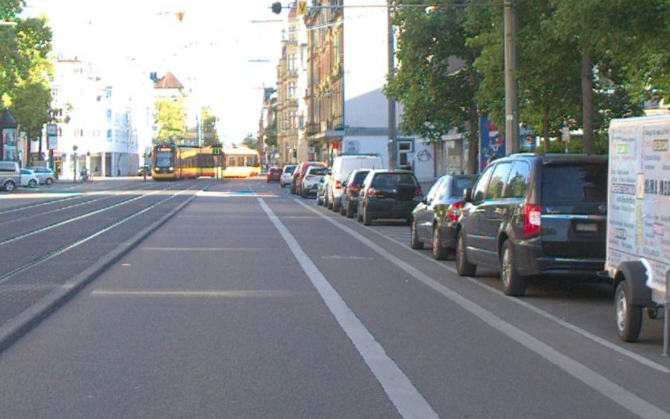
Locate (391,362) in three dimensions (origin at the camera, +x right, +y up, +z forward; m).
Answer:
(0.44, -1.16, 10.47)

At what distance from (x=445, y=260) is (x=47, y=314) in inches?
419

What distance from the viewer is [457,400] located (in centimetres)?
891

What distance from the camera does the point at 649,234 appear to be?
1252 cm

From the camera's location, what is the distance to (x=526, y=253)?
16034 mm

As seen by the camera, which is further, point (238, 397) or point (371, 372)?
point (371, 372)

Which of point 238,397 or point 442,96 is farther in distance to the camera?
point 442,96

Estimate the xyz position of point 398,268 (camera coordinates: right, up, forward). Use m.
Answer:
(0.99, -0.88, 20.56)

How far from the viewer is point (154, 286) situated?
16.7 m

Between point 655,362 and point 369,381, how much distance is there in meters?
2.75

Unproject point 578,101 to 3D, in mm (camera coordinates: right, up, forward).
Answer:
(7264, 3065, 39324)

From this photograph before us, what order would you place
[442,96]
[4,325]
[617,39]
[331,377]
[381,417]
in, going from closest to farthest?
1. [381,417]
2. [331,377]
3. [4,325]
4. [617,39]
5. [442,96]

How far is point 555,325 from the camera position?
13.5 metres

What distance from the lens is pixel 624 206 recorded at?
43.8 ft

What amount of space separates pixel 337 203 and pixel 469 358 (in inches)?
1393

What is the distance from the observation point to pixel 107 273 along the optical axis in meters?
18.4

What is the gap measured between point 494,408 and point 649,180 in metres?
4.56

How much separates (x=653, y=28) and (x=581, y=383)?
19796 millimetres

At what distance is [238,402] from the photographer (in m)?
8.61

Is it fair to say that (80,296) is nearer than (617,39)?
Yes

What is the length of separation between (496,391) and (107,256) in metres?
12.4

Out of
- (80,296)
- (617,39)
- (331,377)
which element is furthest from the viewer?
(617,39)

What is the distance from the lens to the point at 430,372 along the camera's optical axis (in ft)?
32.9
